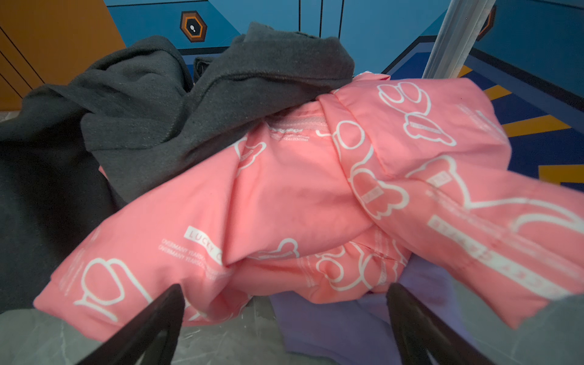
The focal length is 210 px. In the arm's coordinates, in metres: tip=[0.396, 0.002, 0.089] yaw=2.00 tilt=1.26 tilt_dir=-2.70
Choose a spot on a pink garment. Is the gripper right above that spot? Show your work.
Pink garment: at (272, 219)
Going straight down, the gripper lands at: (287, 330)
Error right in the picture: about -0.006 m
Error up in the picture: about 0.031 m
Picture right, in the arm's axes = (cos(yaw), sin(yaw)) = (cos(2.00), sin(2.00)) = (-0.416, 0.909)
Picture up, in the arm's axes = (-sin(yaw), cos(yaw)) = (-0.909, -0.416)
Move = error right * picture right + error up * picture up = -0.006 * (-0.416, 0.909) + 0.031 * (-0.909, -0.416) = (-0.026, -0.018) m
Target = tip + move = (0.396, 0.002) + (-0.026, -0.018) = (0.370, -0.016) m
Distance to move = sqrt((-0.026)^2 + (-0.018)^2) = 0.032 m
Lined up (within 0.02 m)? 0.032 >= 0.02, so no
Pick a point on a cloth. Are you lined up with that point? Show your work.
Cloth: at (343, 331)
Going straight down, the gripper lands at: (287, 330)
Error right in the picture: about 0.039 m
Error up in the picture: about -0.001 m
Picture right, in the arm's axes = (cos(yaw), sin(yaw)) = (cos(2.00), sin(2.00)) = (-0.416, 0.909)
Picture up, in the arm's axes = (-sin(yaw), cos(yaw)) = (-0.909, -0.416)
Move = error right * picture right + error up * picture up = 0.039 * (-0.416, 0.909) + (-0.001) * (-0.909, -0.416) = (-0.015, 0.036) m
Target = tip + move = (0.396, 0.002) + (-0.015, 0.036) = (0.381, 0.038) m
Distance to move = sqrt((-0.015)^2 + 0.036^2) = 0.039 m
Lined up (within 0.02 m)? 0.039 >= 0.02, so no
